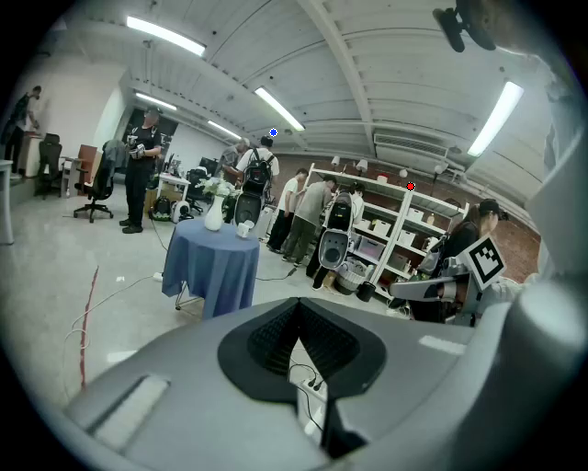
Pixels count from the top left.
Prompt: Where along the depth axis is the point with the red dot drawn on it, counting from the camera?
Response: 1.8m

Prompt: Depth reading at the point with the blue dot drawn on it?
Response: 3.6m

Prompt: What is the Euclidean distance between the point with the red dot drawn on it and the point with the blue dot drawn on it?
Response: 3.8m

